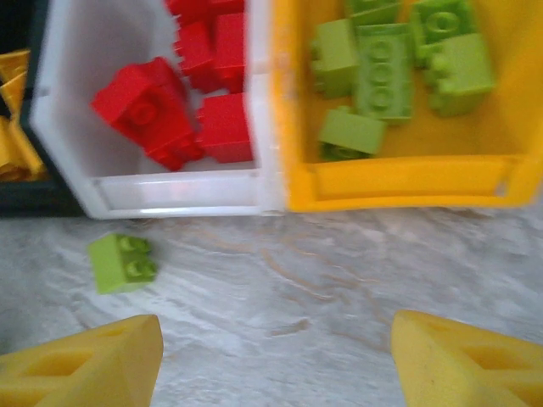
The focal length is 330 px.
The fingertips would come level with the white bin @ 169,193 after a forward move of 3.9 inches.
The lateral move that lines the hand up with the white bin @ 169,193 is 2.3 inches left.
